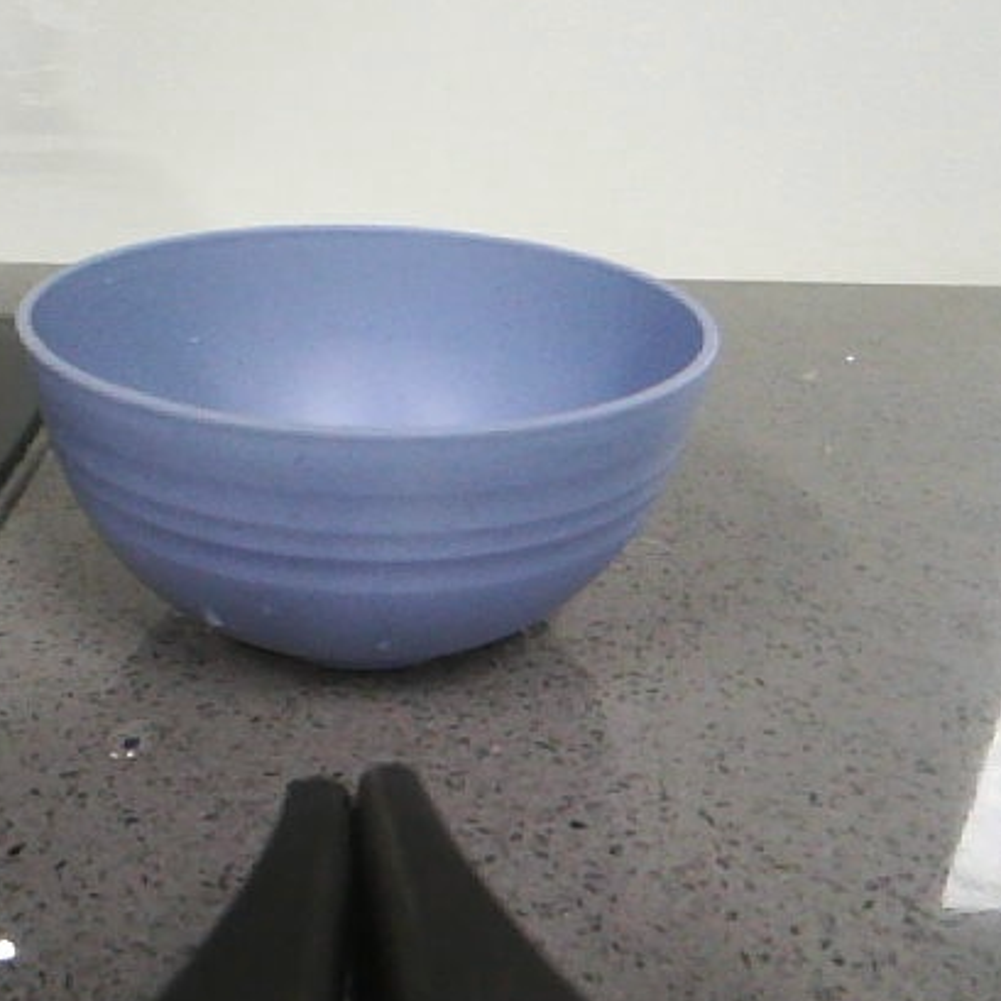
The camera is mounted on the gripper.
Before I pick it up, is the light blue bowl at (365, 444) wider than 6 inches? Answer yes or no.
no
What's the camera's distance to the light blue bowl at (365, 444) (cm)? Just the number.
19.7
